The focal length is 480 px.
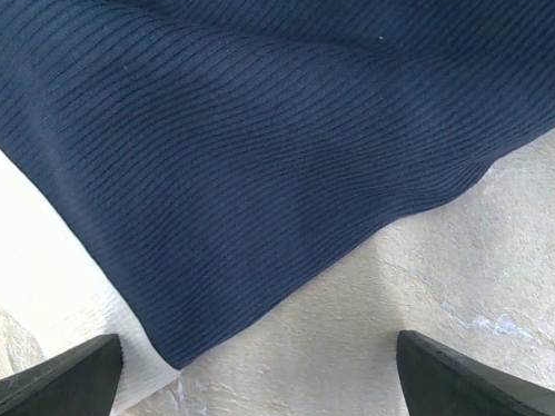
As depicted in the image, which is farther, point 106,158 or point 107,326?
point 107,326

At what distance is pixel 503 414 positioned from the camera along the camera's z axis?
0.266 ft

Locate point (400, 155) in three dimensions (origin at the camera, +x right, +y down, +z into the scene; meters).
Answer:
(0.032, -0.014, 0.128)

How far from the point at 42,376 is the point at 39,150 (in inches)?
2.52

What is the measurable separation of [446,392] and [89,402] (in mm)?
83

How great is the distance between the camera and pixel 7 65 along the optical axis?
11.8 centimetres

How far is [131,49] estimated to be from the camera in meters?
0.11

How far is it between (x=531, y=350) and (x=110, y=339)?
0.13 meters

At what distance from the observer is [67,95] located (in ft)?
0.38

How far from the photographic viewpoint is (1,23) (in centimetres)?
11.1

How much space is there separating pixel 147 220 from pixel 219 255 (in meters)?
0.02

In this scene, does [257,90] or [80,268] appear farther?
[80,268]

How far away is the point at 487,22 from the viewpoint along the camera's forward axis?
12.4 centimetres

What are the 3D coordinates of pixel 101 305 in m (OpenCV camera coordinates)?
(-0.057, 0.031, 0.153)

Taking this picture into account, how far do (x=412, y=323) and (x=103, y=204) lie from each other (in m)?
0.10

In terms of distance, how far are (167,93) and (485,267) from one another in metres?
0.11

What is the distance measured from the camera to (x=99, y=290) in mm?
153

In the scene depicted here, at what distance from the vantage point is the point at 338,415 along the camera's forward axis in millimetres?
159

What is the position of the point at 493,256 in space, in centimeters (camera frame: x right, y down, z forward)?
(6.5, 1.5, 14.8)

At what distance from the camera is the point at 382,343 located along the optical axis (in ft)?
0.51

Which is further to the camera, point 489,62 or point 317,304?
point 317,304
